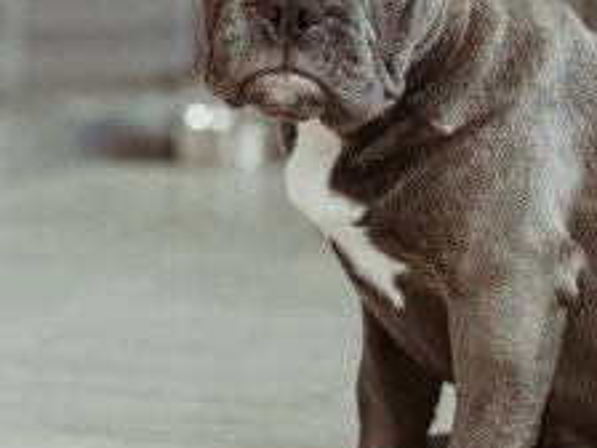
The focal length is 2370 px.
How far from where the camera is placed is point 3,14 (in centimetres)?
347

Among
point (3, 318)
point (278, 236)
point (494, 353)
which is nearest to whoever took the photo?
point (494, 353)

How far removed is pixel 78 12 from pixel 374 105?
228 cm

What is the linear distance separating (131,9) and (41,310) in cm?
136

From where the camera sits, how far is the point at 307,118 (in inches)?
58.0

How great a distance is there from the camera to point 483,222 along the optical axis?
1.49 metres

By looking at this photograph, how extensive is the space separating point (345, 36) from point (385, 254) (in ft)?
0.58

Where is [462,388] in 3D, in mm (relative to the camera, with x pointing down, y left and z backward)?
(104, -104, -1507)

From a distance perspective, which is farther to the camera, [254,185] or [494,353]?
[254,185]

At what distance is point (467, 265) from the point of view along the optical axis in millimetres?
1495

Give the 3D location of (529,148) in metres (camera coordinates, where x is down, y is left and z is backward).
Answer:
(-0.05, -0.15, -1.51)

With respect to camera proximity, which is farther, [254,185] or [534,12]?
[254,185]

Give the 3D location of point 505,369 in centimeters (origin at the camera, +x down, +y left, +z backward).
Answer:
(9, -13, -149)

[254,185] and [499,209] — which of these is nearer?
[499,209]

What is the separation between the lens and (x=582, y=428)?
1.61 meters

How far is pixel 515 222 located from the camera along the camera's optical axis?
1499mm

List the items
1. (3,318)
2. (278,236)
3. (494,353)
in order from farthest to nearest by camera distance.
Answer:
(278,236)
(3,318)
(494,353)

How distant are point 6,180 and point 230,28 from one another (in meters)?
2.20

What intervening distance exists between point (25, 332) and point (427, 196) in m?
1.01

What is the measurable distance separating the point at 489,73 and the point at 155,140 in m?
2.43

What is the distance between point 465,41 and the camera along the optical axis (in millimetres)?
1521

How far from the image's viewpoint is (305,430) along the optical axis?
2.01 meters

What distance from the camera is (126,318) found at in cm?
251
